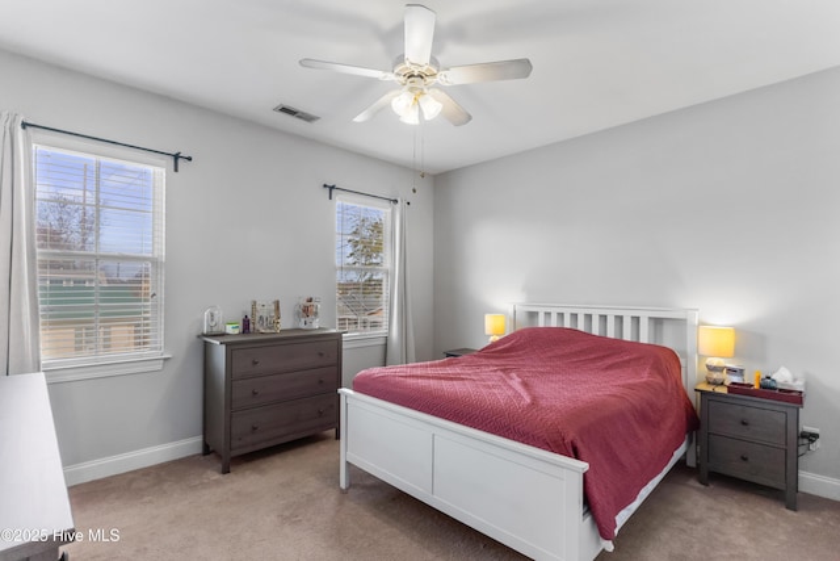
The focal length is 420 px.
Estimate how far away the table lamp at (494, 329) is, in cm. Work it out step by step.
Edge pixels: (494, 313), (494, 341)
Real size ≈ 28.2 cm
Size in the image = 341 - 313 = 28 px
Distance from the camera = focal length * real size / size in the image = 420 * 28.2 / 28 = 423.0 cm
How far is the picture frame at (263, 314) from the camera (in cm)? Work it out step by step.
Edge pixels: (265, 302), (265, 333)
Real size ≈ 27.5 cm
Size in the image = 333 - 302 = 31 px
Distance from the camera = focal length * real size / size in the image = 420 * 27.5 / 31 = 372.6 cm
